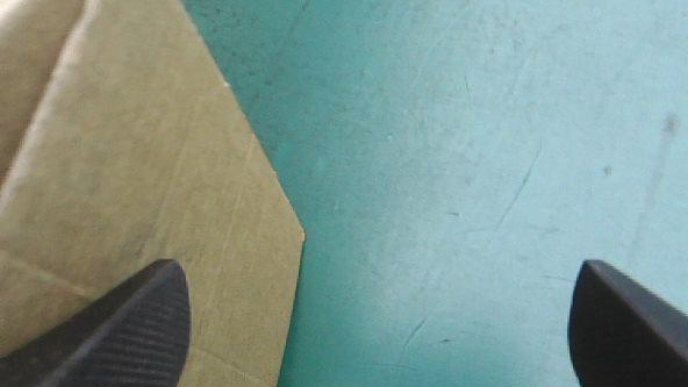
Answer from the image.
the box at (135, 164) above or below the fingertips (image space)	above
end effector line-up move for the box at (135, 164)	0.048m to the left, 0.030m up
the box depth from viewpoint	0.113m
